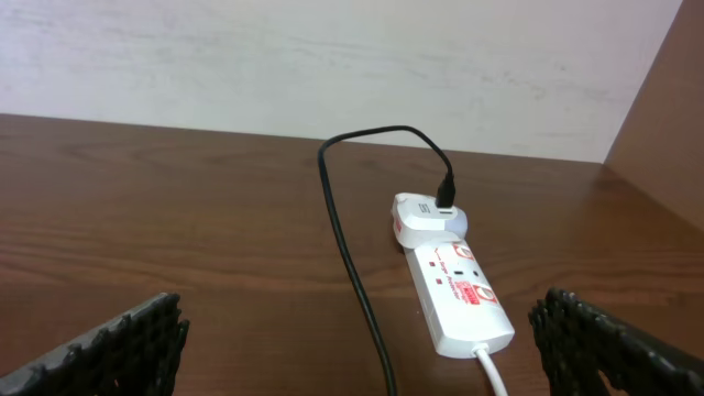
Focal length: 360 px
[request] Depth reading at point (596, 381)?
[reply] Estimated at 67 millimeters.
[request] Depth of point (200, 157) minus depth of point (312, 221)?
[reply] Point (200, 157) is 104 millimeters farther back.
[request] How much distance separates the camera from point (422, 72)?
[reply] It's 574 millimeters away.
